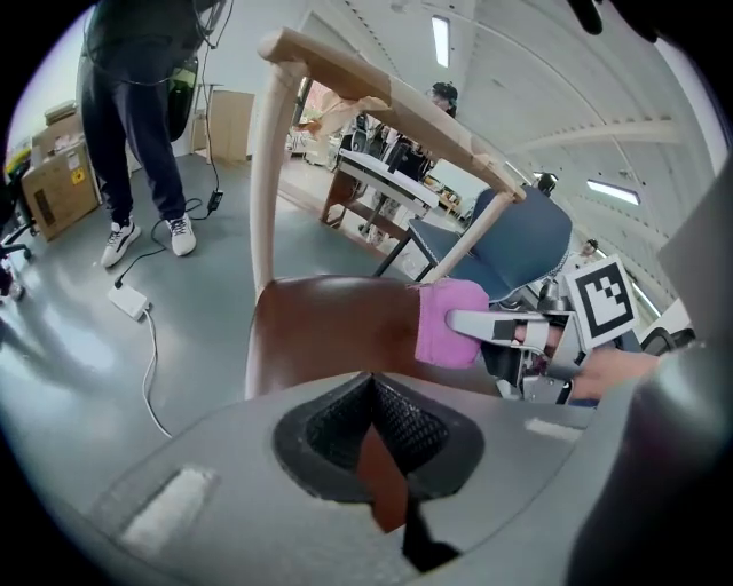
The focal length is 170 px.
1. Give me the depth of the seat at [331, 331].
21.4cm.
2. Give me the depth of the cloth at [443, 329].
19.0cm.
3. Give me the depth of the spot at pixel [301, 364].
17.4cm.
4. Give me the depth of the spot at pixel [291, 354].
17.6cm.
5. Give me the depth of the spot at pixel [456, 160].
20.4cm.
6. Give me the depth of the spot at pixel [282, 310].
20.4cm.
